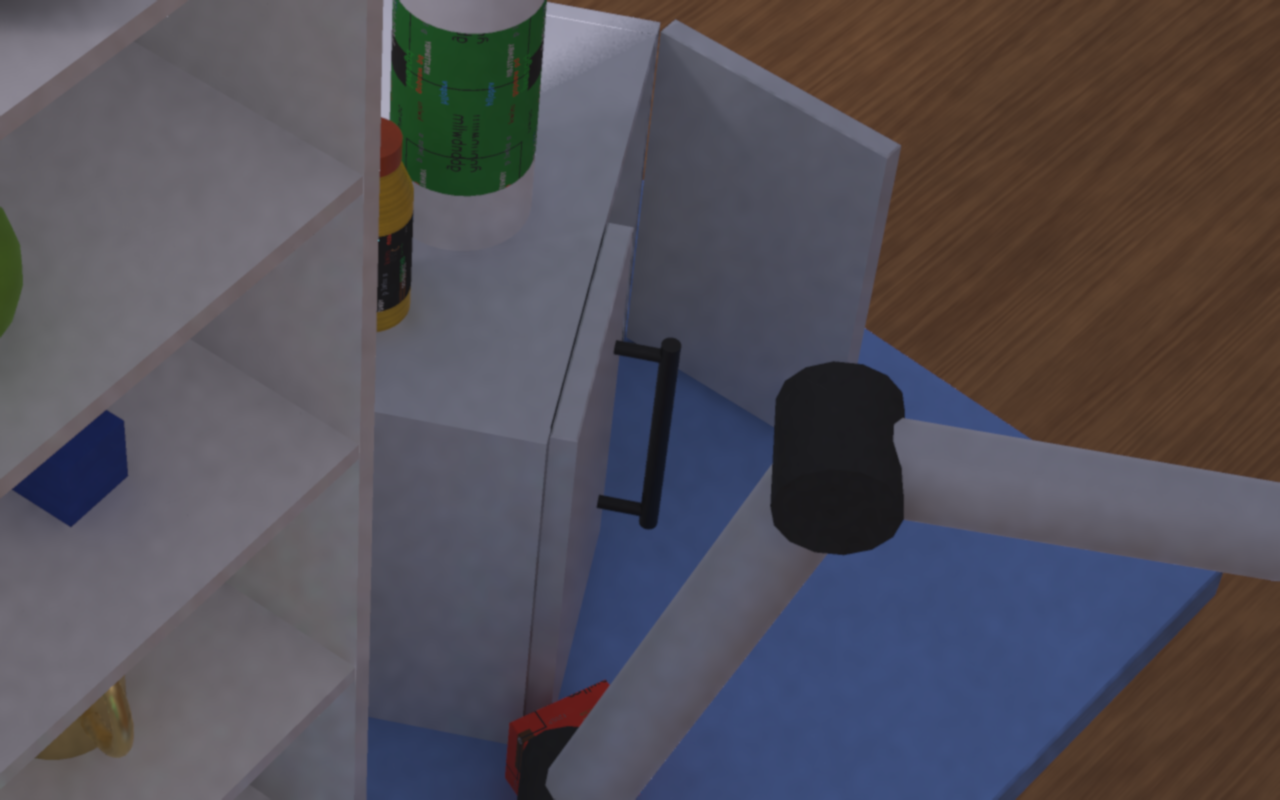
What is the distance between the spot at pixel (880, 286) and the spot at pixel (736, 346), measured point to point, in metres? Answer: about 1.37 m
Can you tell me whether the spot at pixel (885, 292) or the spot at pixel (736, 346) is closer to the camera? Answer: the spot at pixel (736, 346)
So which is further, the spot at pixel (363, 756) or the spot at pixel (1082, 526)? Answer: the spot at pixel (363, 756)
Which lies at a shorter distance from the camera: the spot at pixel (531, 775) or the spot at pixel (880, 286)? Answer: the spot at pixel (531, 775)
